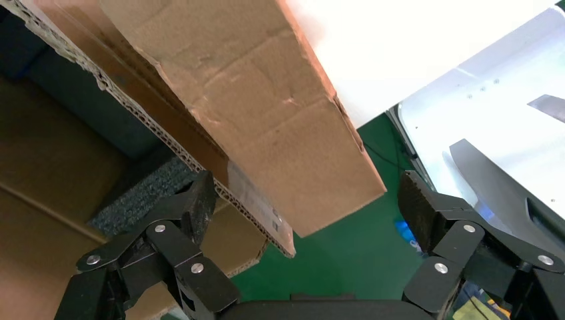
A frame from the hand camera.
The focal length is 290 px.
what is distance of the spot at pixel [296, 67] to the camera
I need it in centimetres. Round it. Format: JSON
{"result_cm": 11}

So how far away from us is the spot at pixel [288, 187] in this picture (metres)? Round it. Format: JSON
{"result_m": 0.14}

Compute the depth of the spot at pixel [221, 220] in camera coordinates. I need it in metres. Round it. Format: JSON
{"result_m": 0.36}

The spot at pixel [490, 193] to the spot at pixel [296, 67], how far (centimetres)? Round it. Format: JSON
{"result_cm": 80}

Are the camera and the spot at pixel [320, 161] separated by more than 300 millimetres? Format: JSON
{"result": false}

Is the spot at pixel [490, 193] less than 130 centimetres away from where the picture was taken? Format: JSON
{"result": true}

